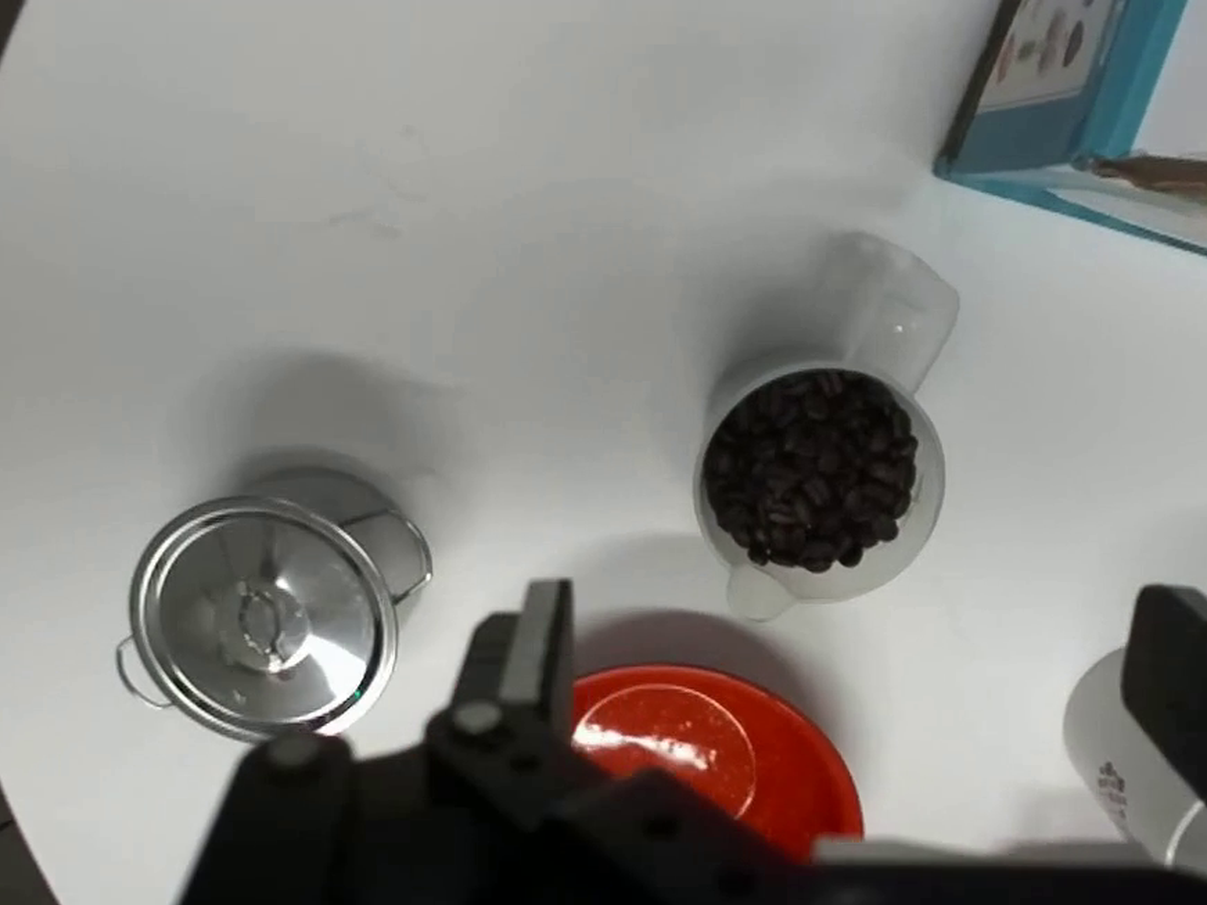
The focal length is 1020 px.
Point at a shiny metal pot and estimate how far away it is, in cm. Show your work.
Pixel: (269, 593)
Edges: (216, 730), (327, 472)
Span in the image = sqrt((327 - 216)^2 + (730 - 472)^2) = 281 px
Physical span: about 10.9 cm
Distance = focal length * physical span / span in the image = 1020 * 10.9 / 281 = 39.6 cm
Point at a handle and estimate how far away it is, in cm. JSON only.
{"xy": [392, 514], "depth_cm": 42.5}
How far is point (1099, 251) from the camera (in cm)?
40.2
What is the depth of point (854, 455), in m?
0.346
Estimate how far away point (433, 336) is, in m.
0.410
